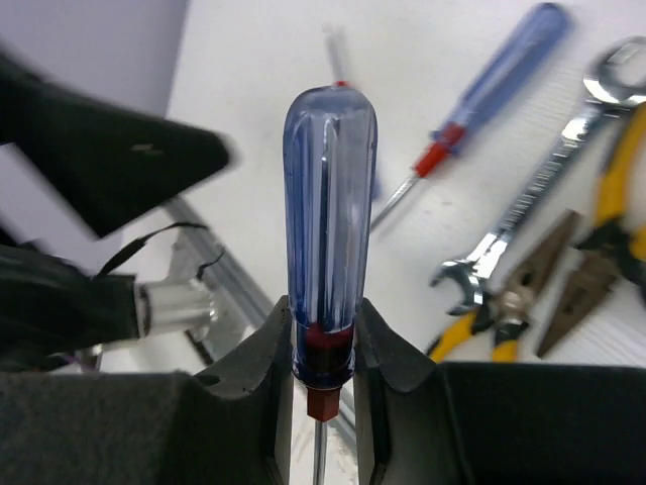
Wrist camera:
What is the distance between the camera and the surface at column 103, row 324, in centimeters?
40.0 centimeters
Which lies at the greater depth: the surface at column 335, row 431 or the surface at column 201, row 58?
the surface at column 201, row 58
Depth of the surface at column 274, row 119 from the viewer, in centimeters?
41.1 centimeters
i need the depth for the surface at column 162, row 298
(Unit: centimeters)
45.6 centimeters
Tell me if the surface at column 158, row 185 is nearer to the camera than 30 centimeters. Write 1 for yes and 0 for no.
1
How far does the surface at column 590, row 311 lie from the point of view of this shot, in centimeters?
21.0 centimeters
